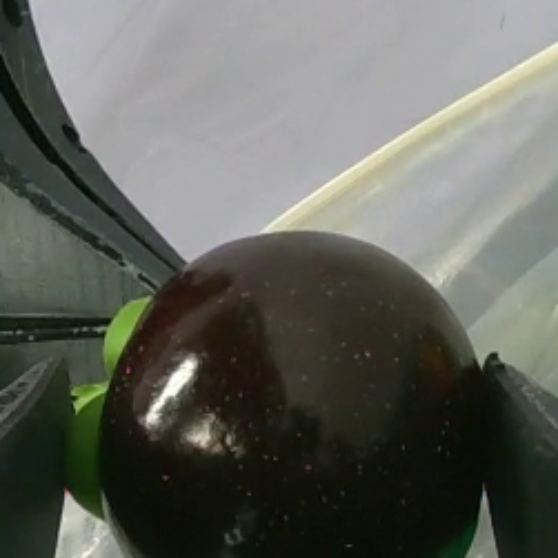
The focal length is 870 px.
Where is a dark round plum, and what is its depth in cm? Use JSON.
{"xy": [292, 465], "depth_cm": 11.6}
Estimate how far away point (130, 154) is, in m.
0.494
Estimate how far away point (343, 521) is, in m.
0.117
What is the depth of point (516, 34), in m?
0.482
